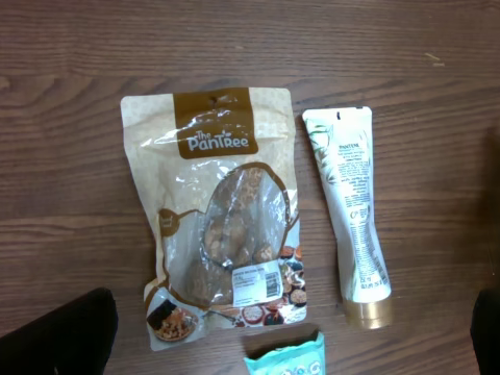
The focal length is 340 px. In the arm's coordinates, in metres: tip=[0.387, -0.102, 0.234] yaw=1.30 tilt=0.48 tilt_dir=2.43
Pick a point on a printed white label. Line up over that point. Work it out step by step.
Printed white label: pixel (256, 279)
Where the gripper would land: (236, 219)
Offset right in the picture ≈ 0.020 m
Offset up in the picture ≈ -0.056 m
Picture right, in the arm's axes = (cos(yaw), sin(yaw)) = (cos(1.30), sin(1.30)) = (0.267, 0.964)
Picture up, in the arm's axes = (-sin(yaw), cos(yaw)) = (-0.964, 0.267)
Move = offset right * picture right + offset up * picture up = 0.020 * (0.267, 0.964) + (-0.056) * (-0.964, 0.267) = (0.059, 0.004) m
Goal = tip + move = (0.387, -0.102) + (0.059, 0.004) = (0.446, -0.098) m
Length of the move = sqrt(0.059^2 + 0.004^2) = 0.059 m
Already lined up (within 0.02 m)? 0.059 >= 0.02, so no
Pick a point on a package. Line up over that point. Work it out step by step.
Package: pixel (209, 140)
Where the gripper would land: (236, 219)
Offset right in the picture ≈ -0.023 m
Offset up in the picture ≈ 0.071 m
Picture right, in the arm's axes = (cos(yaw), sin(yaw)) = (cos(1.30), sin(1.30)) = (0.267, 0.964)
Picture up, in the arm's axes = (-sin(yaw), cos(yaw)) = (-0.964, 0.267)
Move = offset right * picture right + offset up * picture up = -0.023 * (0.267, 0.964) + 0.071 * (-0.964, 0.267) = (-0.075, -0.003) m
Goal = tip + move = (0.387, -0.102) + (-0.075, -0.003) = (0.312, -0.105) m
Length of the move = sqrt((-0.075)^2 + (-0.003)^2) = 0.075 m
Already lined up (within 0.02 m)? 0.075 >= 0.02, so no
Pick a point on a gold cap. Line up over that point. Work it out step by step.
Gold cap: pixel (367, 316)
Where the gripper would land: (236, 219)
Offset right in the picture ≈ 0.118 m
Offset up in the picture ≈ -0.088 m
Picture right, in the arm's axes = (cos(yaw), sin(yaw)) = (cos(1.30), sin(1.30)) = (0.267, 0.964)
Picture up, in the arm's axes = (-sin(yaw), cos(yaw)) = (-0.964, 0.267)
Move = offset right * picture right + offset up * picture up = 0.118 * (0.267, 0.964) + (-0.088) * (-0.964, 0.267) = (0.116, 0.090) m
Goal = tip + move = (0.387, -0.102) + (0.116, 0.090) = (0.503, -0.012) m
Length of the move = sqrt(0.116^2 + 0.090^2) = 0.147 m
Already lined up (within 0.02 m)? 0.147 >= 0.02, so no
